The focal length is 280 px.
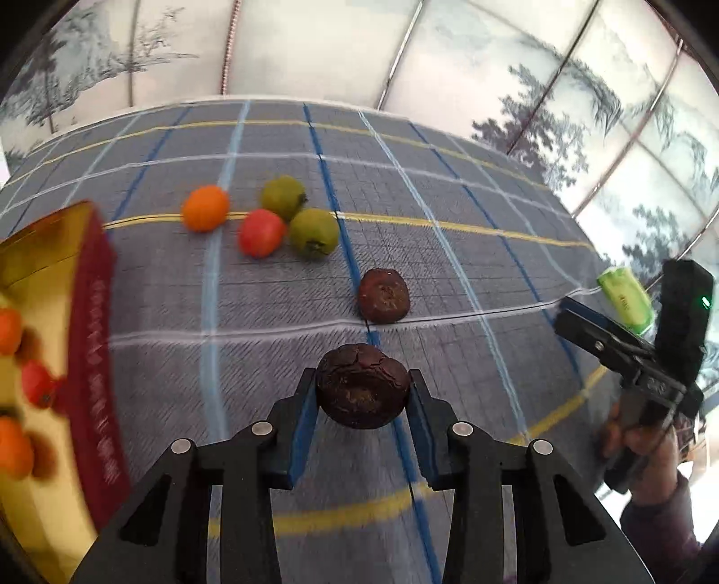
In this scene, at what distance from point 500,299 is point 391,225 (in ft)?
0.422

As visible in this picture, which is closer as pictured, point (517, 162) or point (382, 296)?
point (382, 296)

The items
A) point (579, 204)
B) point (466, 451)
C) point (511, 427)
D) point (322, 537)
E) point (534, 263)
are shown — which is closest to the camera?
point (466, 451)

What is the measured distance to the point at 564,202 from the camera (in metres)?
0.936

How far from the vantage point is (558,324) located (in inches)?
6.71

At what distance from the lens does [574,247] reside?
0.416m

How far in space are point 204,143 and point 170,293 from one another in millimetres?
226

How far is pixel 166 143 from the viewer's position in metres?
0.244

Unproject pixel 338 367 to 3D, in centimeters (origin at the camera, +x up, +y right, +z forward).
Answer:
(-2.4, -0.8, 10.4)

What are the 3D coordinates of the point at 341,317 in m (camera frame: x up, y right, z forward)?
(-0.009, -0.012, 0.183)

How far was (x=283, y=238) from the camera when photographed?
0.207m

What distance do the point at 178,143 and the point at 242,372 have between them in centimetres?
30.9

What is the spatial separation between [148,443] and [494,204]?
1.562ft

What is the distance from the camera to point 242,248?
0.177 meters

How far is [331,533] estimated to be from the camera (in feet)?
0.353

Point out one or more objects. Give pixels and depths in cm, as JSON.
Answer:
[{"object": "dark cracked fruit", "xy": [361, 391], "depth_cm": 10.1}]

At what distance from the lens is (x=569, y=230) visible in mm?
467

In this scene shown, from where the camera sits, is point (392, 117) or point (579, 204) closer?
point (392, 117)
